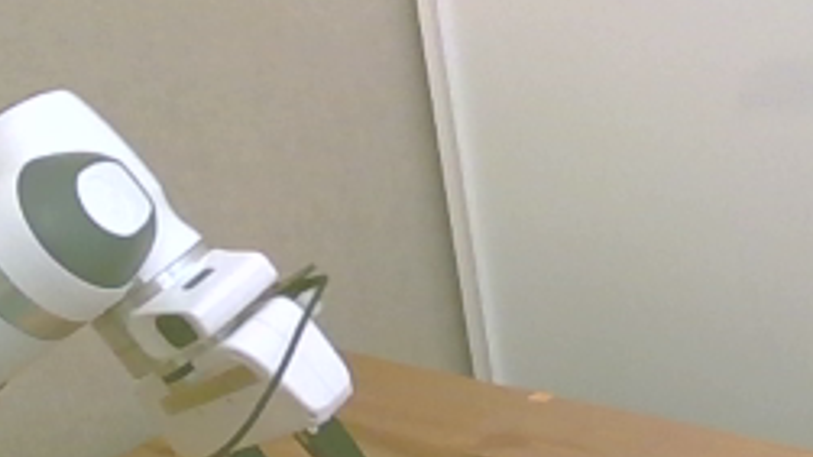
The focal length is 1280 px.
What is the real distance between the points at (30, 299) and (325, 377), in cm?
17.2
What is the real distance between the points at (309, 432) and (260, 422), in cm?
3.5
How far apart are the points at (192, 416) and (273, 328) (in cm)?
13.8
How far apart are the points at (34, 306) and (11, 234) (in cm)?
4.1
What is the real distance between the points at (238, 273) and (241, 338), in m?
0.041
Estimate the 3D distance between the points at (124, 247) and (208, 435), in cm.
19.7
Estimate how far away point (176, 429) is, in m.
0.876
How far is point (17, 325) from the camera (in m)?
0.690
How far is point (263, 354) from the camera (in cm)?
74.3
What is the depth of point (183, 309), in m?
0.750
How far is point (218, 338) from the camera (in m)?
0.749
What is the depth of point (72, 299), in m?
0.690
